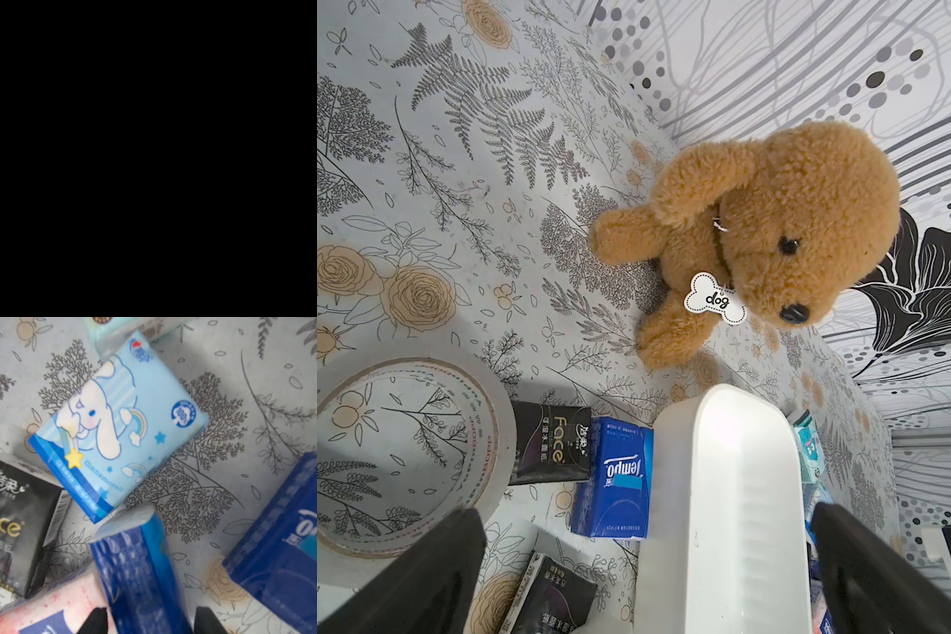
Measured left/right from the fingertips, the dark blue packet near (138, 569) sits 0.2 inches to the left.
